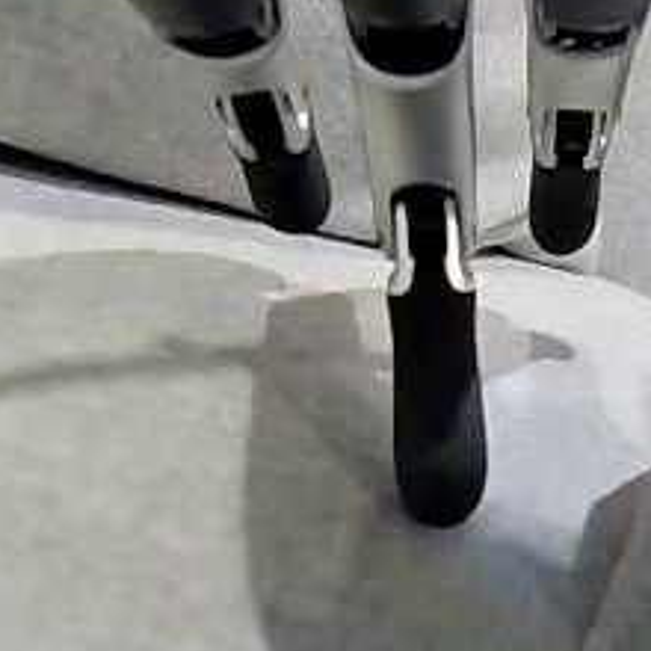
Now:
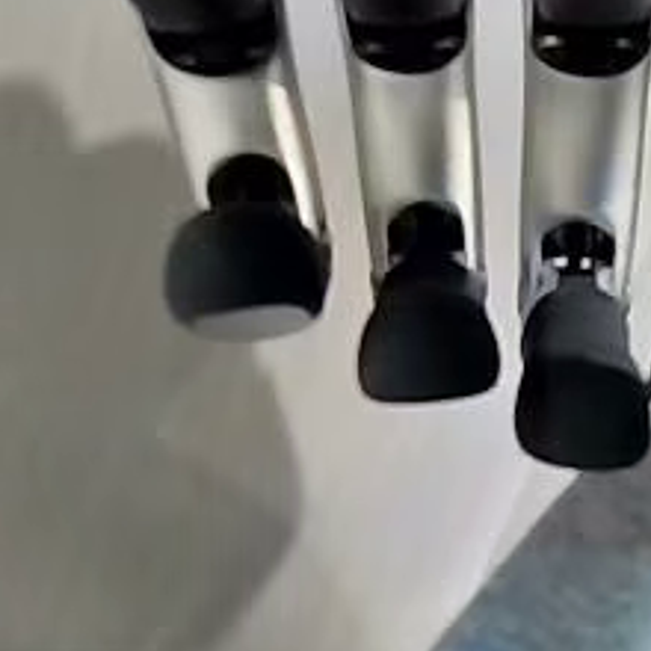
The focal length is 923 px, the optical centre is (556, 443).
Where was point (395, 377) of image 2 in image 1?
moved
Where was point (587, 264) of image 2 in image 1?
moved
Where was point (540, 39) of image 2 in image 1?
on the gripper
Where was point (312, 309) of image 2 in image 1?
moved
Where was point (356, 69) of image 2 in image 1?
on the gripper
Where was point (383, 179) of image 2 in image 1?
moved
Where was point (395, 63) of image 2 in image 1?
on the gripper
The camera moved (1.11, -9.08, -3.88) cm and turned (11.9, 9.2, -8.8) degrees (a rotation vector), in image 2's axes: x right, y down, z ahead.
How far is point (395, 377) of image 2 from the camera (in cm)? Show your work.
Match in image 1: it moved, so can't triangulate
Depth ≈ 12.2 cm
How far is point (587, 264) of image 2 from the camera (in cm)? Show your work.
Match in image 1: it moved, so can't triangulate
Depth ≈ 13.9 cm
